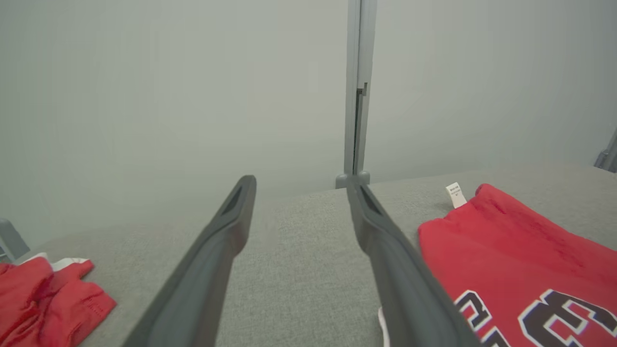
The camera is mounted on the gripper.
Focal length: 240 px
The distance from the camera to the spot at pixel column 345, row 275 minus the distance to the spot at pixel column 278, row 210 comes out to -0.127 m.
